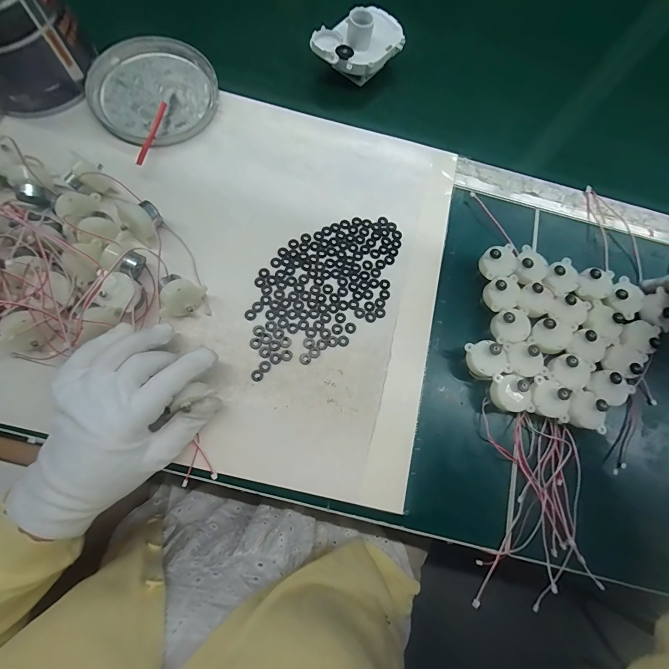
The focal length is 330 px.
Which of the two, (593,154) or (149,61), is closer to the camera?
(149,61)

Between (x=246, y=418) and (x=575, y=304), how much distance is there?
0.32 meters

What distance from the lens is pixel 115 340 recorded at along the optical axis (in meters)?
0.26

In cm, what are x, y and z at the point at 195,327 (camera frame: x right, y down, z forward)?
(-12.9, -0.7, 30.5)

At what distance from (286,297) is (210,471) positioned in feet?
0.54

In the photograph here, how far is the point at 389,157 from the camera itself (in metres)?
0.37

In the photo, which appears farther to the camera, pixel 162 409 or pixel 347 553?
pixel 347 553

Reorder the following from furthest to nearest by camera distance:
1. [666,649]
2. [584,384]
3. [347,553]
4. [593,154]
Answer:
[593,154] > [347,553] > [584,384] > [666,649]

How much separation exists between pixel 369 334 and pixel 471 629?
70.9cm

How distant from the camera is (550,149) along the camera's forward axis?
2.621 feet

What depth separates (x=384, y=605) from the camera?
1.237ft

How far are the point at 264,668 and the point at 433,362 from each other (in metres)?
0.25

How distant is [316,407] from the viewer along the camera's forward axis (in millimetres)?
294

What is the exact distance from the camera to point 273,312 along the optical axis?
313 millimetres

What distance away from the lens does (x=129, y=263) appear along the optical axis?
286 mm

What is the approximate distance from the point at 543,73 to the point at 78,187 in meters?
0.95

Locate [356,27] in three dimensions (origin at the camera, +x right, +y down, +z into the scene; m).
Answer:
(0.023, -0.326, 0.349)

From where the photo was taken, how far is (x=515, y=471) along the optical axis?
29.6cm

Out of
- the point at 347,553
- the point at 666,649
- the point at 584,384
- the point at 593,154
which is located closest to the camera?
the point at 666,649

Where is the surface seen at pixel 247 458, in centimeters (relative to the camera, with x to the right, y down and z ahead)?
(-7.3, 10.5, 27.9)

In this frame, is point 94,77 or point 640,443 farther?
point 94,77

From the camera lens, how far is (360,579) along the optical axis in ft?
1.15

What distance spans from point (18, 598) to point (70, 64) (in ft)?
1.54
